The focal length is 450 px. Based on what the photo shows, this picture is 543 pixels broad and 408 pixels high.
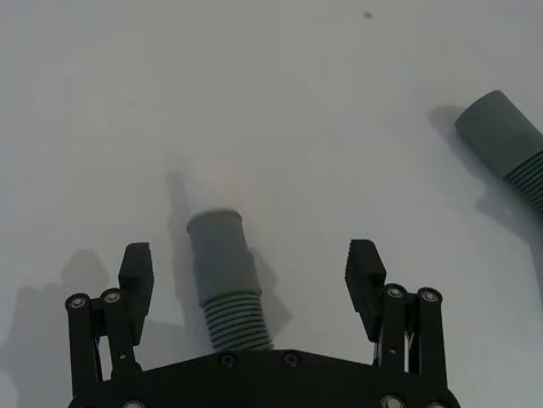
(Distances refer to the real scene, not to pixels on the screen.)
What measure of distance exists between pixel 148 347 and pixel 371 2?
275mm

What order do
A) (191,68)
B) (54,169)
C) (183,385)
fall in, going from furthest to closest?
(191,68)
(54,169)
(183,385)

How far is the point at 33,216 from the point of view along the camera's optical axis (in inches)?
8.23

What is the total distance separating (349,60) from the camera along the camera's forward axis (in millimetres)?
298

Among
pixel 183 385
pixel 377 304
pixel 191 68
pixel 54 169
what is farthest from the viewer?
pixel 191 68

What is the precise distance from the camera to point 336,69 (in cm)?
29.2

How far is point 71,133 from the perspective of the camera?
23.1cm

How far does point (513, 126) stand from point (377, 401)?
21.1cm

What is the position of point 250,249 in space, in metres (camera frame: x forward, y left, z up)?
(0.228, 0.011, -0.023)

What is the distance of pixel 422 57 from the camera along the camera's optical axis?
315 millimetres

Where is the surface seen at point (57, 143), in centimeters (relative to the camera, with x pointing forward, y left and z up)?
(22.7, 11.2, 3.2)

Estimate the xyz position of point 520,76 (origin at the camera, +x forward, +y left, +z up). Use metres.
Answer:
(0.329, -0.174, 0.089)

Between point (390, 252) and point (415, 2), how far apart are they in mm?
199

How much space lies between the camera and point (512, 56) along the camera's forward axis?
1.102 ft

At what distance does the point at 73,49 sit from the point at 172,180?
10.2cm

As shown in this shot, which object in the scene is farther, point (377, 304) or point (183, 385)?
point (377, 304)

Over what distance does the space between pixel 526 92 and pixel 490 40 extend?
0.153 feet

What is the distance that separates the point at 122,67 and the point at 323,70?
0.12 m

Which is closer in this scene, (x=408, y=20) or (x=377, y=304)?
(x=377, y=304)

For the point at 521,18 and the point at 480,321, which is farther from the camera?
the point at 521,18

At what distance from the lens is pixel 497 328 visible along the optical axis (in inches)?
9.63

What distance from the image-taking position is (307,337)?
21.8cm

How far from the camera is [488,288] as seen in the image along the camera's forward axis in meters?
0.25
